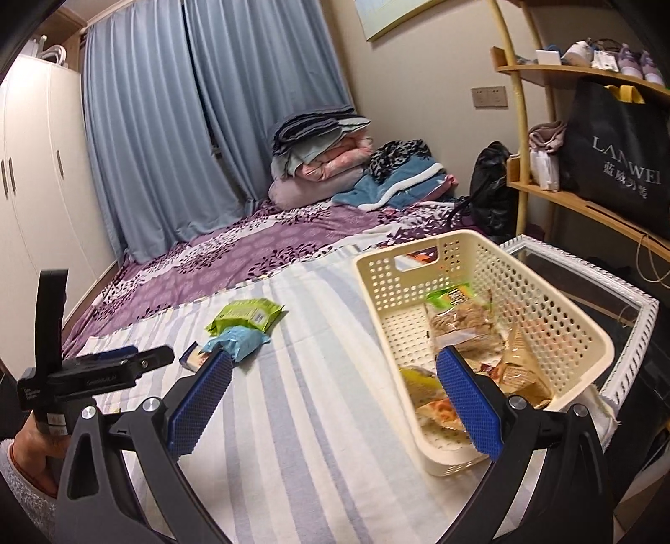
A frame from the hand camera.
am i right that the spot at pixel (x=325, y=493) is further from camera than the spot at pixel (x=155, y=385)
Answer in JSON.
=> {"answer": false}
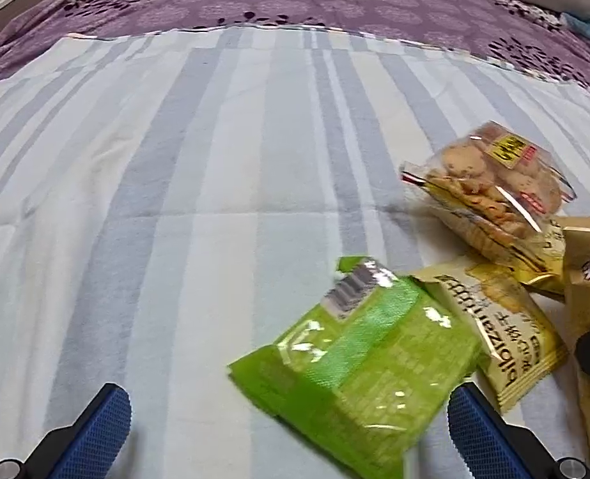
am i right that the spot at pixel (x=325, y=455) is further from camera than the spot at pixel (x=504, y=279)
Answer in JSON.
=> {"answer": false}
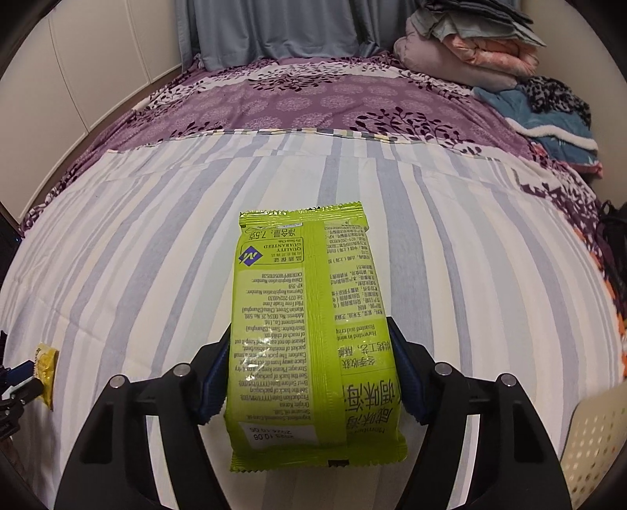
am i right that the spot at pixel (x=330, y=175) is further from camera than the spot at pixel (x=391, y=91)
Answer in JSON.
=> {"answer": false}
